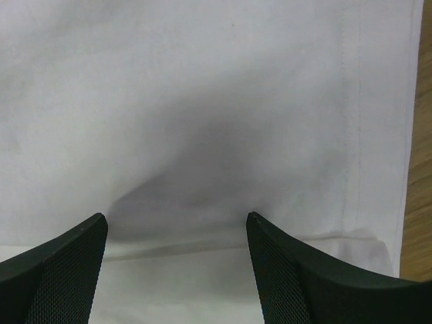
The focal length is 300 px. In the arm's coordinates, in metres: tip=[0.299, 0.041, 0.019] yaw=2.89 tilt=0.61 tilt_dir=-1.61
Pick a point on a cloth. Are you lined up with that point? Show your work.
Cloth: pixel (169, 110)
Spot straight below the gripper: (177, 215)
Offset right in the image ≈ -0.002 m
Offset up in the image ≈ 0.052 m
Image right, in the arm's axes = (cos(yaw), sin(yaw)) = (cos(2.89), sin(2.89)) = (-0.969, 0.249)
Image up, in the arm's axes = (-sin(yaw), cos(yaw)) = (-0.249, -0.969)
Move = offset right × image right + offset up × image up = -0.002 × (-0.969, 0.249) + 0.052 × (-0.249, -0.969) = (-0.011, -0.051) m
Target = tip + move = (0.299, 0.041) + (-0.011, -0.051) = (0.288, -0.010) m
Length of the move = √((-0.011)² + (-0.051)²) = 0.052 m
Lined up (within 0.02 m)? 0.052 ≥ 0.02, so no
